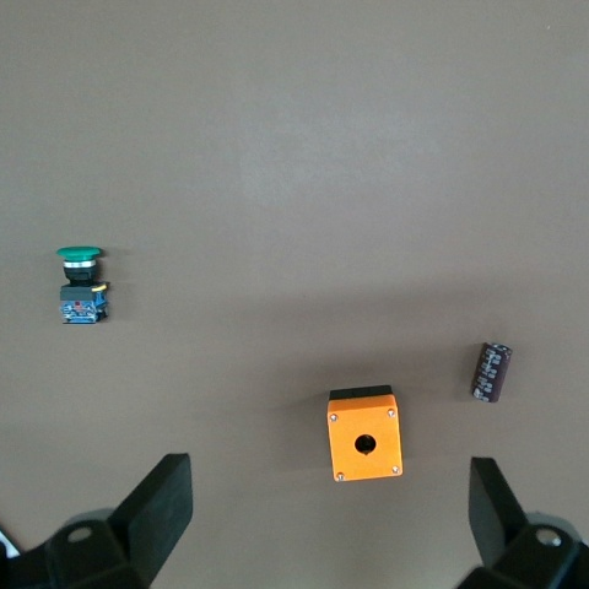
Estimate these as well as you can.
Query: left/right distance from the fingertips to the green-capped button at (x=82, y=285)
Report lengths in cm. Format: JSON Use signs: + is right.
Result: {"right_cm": -27.8}
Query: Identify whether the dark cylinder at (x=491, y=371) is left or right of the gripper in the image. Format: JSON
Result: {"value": "right"}
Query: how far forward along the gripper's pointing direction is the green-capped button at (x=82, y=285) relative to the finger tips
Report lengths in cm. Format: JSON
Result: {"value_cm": 33.0}
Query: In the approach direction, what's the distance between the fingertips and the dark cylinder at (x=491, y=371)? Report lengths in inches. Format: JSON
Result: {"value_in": 13.8}
